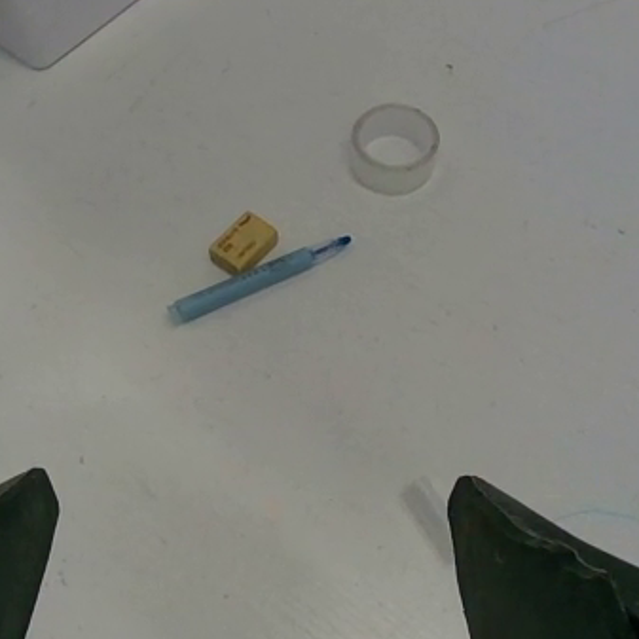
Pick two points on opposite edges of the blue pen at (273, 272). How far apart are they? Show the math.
Real span: about 10.5 cm
Opposite edges: (171, 316), (350, 239)
Span in pixels = sqrt((350 - 171)^2 + (316 - 239)^2) = 195 px
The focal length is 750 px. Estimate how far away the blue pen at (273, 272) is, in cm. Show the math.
Depth = focal length * real span / span in pixels = 750 * 10.5 / 195 = 40.4 cm
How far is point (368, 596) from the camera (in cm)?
32.7
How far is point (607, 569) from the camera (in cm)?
9.7
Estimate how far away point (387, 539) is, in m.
0.34
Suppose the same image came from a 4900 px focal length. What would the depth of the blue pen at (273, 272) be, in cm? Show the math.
Depth = focal length * real span / span in pixels = 4900 * 10.5 / 195 = 263.8 cm
